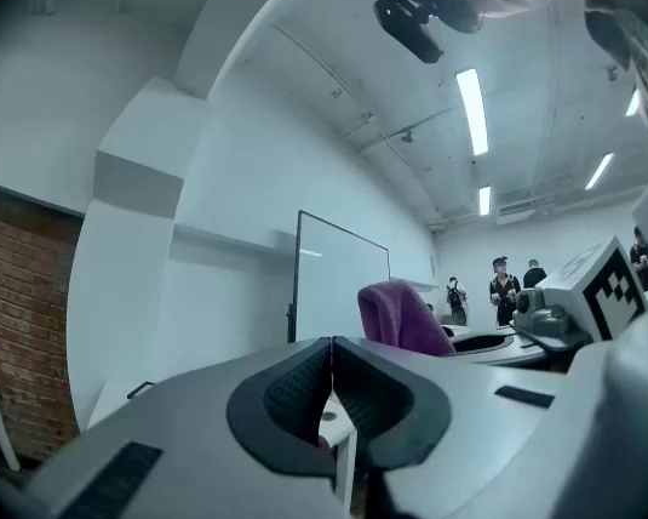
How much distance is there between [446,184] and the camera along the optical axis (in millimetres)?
2981

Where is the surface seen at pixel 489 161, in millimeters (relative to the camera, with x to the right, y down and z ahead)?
(2917, -1698, 2264)

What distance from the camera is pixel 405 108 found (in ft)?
5.297

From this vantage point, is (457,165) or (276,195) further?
(457,165)

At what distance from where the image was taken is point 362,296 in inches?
5.06

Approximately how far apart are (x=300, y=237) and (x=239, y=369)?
1.044 m

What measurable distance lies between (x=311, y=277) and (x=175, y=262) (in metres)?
0.773

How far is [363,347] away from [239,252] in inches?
45.21

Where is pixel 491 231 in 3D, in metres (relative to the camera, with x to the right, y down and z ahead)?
(4.335, -0.699, 3.682)

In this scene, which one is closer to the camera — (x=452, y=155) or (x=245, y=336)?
(x=245, y=336)

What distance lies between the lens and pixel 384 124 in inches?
72.76

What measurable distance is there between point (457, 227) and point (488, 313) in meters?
2.441

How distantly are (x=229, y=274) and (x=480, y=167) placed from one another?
4.060 meters

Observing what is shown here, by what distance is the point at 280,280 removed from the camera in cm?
127.9

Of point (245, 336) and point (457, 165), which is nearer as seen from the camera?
point (245, 336)

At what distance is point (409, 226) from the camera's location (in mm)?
3325

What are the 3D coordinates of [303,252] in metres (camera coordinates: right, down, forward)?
(-0.123, -0.039, 1.084)

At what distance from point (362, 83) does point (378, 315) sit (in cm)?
228.9

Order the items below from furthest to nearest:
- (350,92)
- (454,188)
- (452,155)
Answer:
(454,188)
(452,155)
(350,92)

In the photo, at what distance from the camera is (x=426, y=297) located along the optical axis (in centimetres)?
369.4

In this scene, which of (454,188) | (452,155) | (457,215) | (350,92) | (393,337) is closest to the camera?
(393,337)

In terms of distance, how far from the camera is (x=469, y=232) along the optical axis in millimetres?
4126

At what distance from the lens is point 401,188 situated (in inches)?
121.98
